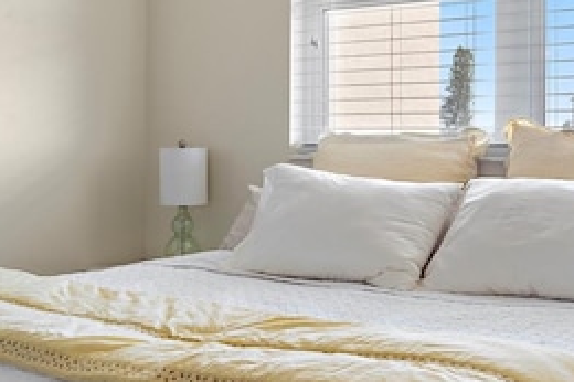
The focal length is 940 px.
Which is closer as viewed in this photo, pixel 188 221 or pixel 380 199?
pixel 380 199

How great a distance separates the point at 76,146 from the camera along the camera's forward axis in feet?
12.8

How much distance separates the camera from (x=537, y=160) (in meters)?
2.91

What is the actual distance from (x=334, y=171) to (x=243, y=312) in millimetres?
1401

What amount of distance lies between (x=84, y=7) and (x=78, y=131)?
522 mm

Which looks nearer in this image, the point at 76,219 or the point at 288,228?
the point at 288,228

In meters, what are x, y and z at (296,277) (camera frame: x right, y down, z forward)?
(0.03, 0.26, 2.83)

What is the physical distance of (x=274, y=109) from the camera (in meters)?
3.79

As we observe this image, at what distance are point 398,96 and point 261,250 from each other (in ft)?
3.19

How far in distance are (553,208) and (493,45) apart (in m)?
0.92

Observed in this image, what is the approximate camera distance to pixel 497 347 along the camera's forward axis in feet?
5.31

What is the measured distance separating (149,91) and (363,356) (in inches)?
111

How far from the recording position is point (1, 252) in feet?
11.8

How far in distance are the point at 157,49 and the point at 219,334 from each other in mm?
2590

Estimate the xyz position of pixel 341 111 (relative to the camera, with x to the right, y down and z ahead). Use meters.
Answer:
(0.21, -0.31, 3.69)

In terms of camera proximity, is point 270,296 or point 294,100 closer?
point 270,296

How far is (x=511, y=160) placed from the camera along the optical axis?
9.84 feet

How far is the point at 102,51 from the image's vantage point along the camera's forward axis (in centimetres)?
401

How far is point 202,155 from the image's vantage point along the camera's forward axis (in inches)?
150

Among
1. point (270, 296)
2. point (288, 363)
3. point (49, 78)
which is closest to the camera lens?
point (288, 363)

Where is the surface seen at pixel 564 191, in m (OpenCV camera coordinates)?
(0.77, 0.00, 2.64)

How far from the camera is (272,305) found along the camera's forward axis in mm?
2379

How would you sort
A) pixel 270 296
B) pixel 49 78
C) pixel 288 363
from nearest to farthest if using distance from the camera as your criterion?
pixel 288 363 → pixel 270 296 → pixel 49 78
